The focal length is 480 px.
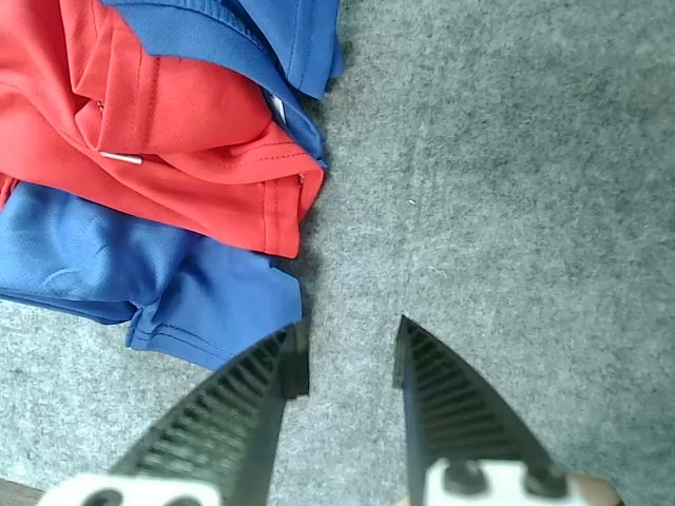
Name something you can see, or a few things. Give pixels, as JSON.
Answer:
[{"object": "thin brown strip", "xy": [14, 491]}]

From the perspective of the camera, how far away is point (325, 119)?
0.792 feet

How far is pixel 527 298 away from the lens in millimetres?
239

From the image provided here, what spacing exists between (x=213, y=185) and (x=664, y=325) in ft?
0.745

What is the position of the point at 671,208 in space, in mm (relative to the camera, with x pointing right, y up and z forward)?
(157, 22, 223)

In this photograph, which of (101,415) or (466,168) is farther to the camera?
(101,415)

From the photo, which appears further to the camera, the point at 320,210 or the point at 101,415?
the point at 101,415

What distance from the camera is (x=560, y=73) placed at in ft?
0.724

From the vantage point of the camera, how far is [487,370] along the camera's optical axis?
0.810 ft

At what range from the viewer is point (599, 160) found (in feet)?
0.736

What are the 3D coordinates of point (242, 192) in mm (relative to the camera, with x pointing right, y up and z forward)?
(-45, 30, 229)

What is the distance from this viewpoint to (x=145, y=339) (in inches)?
10.30

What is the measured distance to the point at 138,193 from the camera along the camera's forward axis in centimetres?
21.7

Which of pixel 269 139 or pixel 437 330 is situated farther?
pixel 437 330

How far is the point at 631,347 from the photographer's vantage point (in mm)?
235

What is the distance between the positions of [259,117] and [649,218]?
0.618 feet

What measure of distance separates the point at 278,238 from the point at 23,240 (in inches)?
4.33

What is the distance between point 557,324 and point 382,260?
0.092m
